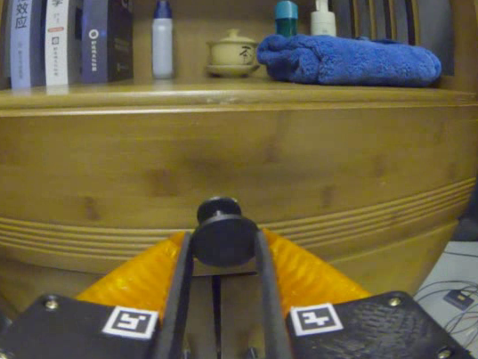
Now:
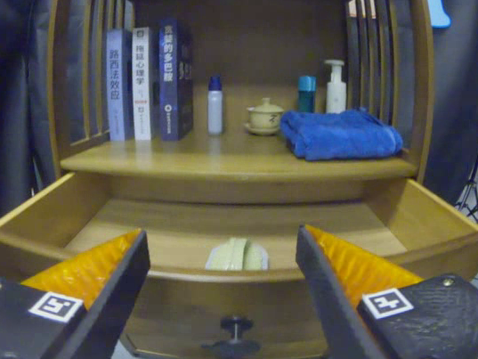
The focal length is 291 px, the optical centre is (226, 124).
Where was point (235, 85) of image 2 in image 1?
[188, 19]
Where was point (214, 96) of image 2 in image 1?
[162, 25]
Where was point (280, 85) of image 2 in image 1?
[248, 20]
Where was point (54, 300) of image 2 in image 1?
on the gripper
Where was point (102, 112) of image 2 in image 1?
[1, 49]
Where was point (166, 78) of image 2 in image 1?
out of view
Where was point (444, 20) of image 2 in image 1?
out of view
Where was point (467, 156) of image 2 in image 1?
hidden
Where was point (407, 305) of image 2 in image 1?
on the gripper
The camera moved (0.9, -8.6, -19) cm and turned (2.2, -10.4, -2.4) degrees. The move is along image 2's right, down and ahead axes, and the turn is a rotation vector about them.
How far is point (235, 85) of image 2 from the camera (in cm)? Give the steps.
Match in image 1: (188, 19)
Lens distortion: too large to triangulate
Estimated depth ≈ 69.5 cm
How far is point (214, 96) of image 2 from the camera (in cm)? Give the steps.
Match in image 1: (162, 25)
Lens distortion: too large to triangulate
Estimated depth ≈ 61.2 cm
